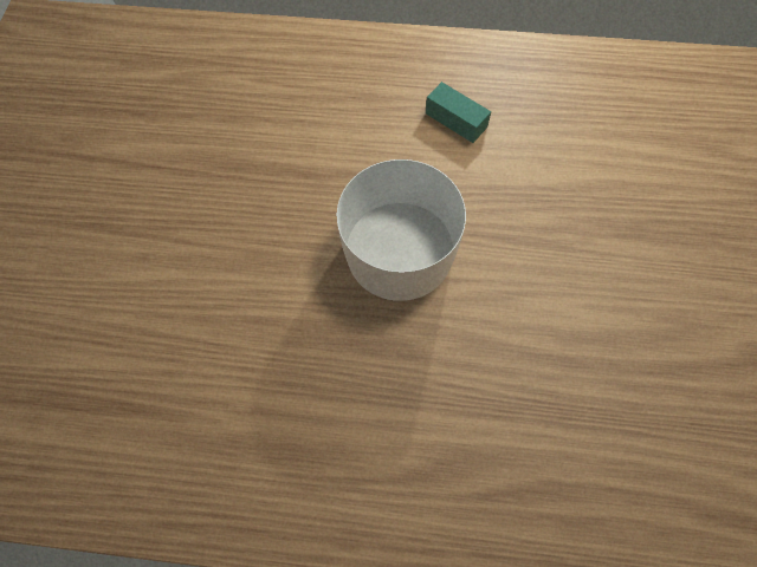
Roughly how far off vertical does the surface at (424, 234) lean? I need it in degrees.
90
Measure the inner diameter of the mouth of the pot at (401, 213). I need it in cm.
16.9
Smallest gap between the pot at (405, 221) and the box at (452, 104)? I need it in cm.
14.7
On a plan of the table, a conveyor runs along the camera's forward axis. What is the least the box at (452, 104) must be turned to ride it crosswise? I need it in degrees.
39
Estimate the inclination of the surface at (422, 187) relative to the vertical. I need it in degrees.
3
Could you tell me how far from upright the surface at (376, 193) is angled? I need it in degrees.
3
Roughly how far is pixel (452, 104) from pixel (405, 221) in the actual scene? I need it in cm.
21.3
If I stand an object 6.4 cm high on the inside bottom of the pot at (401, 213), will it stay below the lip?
yes
